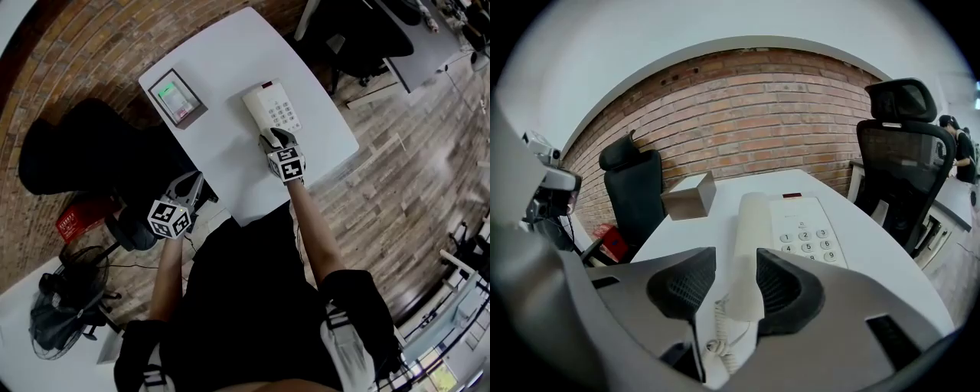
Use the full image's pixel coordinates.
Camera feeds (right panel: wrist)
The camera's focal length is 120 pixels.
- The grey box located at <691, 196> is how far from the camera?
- 317 mm.
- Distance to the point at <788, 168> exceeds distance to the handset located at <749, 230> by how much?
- 486 mm.
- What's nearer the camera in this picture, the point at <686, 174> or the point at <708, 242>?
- The point at <708, 242>.
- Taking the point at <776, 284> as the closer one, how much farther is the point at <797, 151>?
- 529 mm.
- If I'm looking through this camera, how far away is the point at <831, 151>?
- 590 mm.
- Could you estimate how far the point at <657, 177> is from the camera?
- 531 mm.
